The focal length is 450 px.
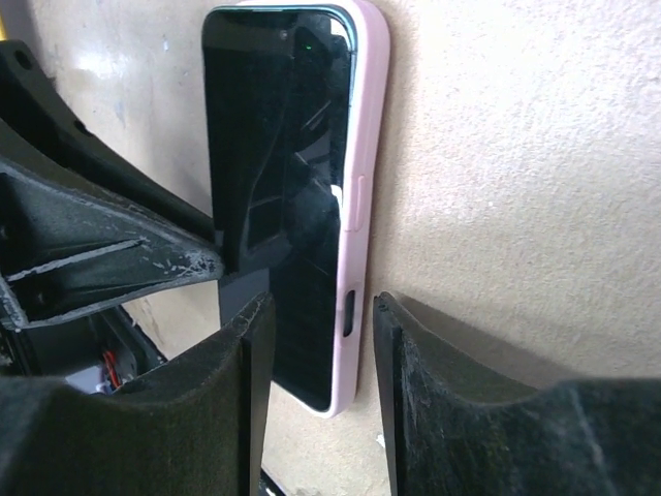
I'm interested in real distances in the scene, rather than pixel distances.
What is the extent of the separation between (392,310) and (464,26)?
0.075 m

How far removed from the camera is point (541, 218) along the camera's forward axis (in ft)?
0.363

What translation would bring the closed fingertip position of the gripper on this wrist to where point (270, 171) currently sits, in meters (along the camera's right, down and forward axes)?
(-0.019, -0.045, 0.009)

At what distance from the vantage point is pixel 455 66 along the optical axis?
0.117 m

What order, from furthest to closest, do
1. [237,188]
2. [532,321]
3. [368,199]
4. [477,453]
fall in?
[237,188] → [368,199] → [532,321] → [477,453]

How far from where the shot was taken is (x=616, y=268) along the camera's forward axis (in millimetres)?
101

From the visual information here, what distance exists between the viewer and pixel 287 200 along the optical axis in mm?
156

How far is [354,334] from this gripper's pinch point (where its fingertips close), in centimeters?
2.1

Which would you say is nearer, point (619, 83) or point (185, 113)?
point (619, 83)

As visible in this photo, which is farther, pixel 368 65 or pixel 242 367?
pixel 368 65

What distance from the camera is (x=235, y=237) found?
18.4 cm

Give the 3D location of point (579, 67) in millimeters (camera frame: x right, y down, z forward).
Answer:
(54, -39, 97)

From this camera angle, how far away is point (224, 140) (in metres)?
0.171

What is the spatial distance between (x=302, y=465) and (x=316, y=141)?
17.3 centimetres

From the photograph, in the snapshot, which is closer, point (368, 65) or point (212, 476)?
point (212, 476)

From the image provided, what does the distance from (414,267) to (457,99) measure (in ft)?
0.170

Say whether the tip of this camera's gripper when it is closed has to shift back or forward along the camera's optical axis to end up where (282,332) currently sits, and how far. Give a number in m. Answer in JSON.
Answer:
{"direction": "forward", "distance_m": 0.030}

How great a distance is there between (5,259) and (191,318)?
13.6cm

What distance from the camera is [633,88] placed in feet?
0.297

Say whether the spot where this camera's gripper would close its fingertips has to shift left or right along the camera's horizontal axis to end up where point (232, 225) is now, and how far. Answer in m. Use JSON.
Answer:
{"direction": "left", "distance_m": 0.038}

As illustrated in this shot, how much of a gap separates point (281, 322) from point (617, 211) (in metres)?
0.121

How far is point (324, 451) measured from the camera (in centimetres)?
21.1

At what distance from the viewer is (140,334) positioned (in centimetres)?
37.6

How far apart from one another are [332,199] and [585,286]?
0.073m

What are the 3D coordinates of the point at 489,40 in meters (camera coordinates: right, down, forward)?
(0.038, -0.050, 0.109)

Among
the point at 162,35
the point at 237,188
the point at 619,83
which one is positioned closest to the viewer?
the point at 619,83

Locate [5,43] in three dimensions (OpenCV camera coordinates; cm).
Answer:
(-12.4, -7.8, 17.0)
